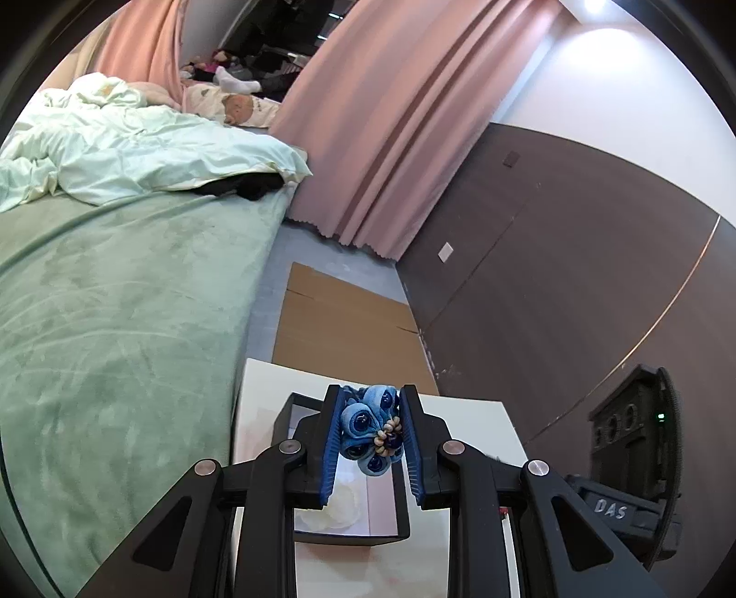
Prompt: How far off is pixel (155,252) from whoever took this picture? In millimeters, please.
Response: 315 millimeters

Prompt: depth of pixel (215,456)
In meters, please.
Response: 0.201 meters

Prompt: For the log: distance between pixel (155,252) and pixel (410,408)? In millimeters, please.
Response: 412 millimeters

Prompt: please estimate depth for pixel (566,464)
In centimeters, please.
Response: 55.7 centimeters

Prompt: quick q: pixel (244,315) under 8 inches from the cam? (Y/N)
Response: N

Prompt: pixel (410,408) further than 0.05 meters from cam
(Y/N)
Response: Y

